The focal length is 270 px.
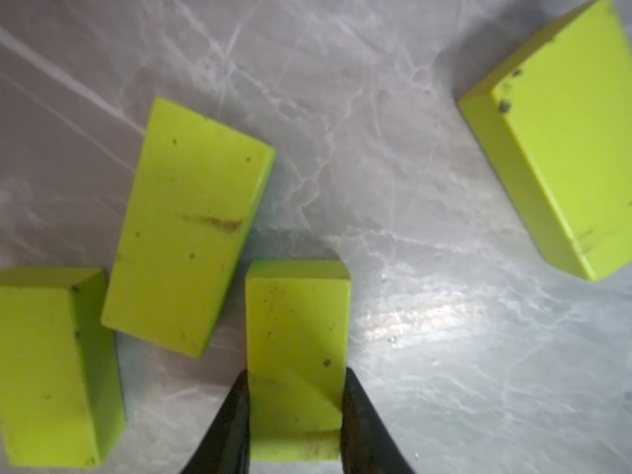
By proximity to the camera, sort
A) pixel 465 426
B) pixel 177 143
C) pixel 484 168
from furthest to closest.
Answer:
pixel 465 426 > pixel 484 168 > pixel 177 143

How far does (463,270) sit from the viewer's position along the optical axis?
0.298 ft

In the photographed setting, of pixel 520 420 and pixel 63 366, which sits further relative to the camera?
pixel 520 420

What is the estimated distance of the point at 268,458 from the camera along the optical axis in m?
0.085

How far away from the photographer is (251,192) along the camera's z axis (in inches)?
2.55

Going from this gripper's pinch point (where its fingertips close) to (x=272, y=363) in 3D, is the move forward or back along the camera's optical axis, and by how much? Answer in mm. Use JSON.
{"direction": "back", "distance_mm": 18}

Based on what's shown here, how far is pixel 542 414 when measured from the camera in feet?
0.356

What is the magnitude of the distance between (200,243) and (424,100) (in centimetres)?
7.2

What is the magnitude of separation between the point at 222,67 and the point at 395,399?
0.118 metres

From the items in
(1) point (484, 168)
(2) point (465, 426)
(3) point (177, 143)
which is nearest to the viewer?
(3) point (177, 143)

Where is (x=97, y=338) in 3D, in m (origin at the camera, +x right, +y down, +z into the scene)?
(-0.068, 0.030, 0.078)

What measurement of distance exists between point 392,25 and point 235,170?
5.5 cm

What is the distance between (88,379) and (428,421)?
118 millimetres

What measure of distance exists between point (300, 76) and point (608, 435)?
6.65 inches

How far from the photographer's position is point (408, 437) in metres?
0.107

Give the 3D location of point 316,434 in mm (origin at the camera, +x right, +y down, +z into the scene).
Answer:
(0, 58, 84)

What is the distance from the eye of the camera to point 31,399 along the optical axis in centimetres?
7.4

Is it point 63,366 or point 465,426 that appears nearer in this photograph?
point 63,366

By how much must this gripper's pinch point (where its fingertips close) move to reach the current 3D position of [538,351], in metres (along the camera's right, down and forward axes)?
(0.085, -0.011, 0.005)

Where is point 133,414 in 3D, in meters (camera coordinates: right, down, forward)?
(-0.068, 0.062, 0.094)

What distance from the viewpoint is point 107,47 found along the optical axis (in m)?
0.066

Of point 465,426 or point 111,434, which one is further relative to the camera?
point 465,426

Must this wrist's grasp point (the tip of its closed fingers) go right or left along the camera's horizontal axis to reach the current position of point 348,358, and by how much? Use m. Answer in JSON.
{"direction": "right", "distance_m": 0.018}

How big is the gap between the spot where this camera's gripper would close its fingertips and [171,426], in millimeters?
51

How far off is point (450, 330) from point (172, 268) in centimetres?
9.2

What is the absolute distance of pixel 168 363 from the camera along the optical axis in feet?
0.297

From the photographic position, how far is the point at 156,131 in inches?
2.35
